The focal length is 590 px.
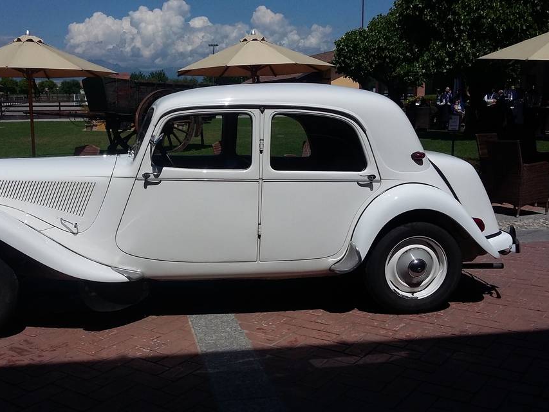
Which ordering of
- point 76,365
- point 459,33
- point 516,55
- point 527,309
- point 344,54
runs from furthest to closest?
point 344,54 > point 459,33 > point 516,55 > point 527,309 > point 76,365

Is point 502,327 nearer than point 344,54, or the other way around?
point 502,327

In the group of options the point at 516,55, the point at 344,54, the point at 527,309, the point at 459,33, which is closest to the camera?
the point at 527,309

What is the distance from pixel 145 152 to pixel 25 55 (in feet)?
21.4

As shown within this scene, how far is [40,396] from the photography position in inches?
136

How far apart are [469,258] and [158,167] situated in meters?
2.68

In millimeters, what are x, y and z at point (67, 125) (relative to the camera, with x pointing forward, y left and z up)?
(27864, 9770, 3789)

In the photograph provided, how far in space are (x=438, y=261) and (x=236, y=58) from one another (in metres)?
7.04

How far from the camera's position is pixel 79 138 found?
2024 centimetres

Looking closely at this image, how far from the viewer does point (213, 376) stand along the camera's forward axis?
12.2 ft

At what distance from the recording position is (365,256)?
15.1 feet

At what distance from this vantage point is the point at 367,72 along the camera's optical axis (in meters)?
30.5

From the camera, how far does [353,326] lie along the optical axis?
4573 mm

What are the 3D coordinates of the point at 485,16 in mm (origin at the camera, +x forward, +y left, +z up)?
(17491, -6194, 5563)

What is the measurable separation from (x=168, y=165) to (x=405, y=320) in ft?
7.24

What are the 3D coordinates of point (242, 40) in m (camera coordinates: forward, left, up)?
(11.53, 0.62, 3.23)

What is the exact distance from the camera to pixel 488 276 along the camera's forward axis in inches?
230

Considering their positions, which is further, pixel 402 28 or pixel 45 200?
pixel 402 28

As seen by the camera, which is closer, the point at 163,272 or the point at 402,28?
the point at 163,272

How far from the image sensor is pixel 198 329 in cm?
450

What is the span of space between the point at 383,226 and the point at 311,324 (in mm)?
946

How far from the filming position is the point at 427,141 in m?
18.0

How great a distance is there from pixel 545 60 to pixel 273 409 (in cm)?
766
